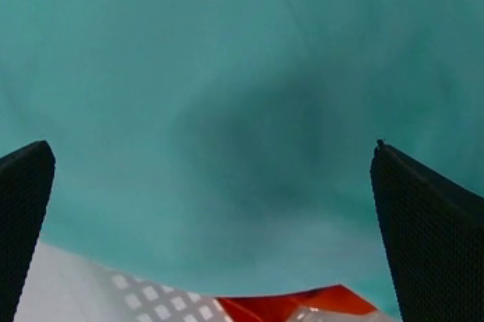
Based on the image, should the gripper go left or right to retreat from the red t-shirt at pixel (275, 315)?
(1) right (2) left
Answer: 2
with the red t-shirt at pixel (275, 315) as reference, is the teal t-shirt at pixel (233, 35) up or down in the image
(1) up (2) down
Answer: 1
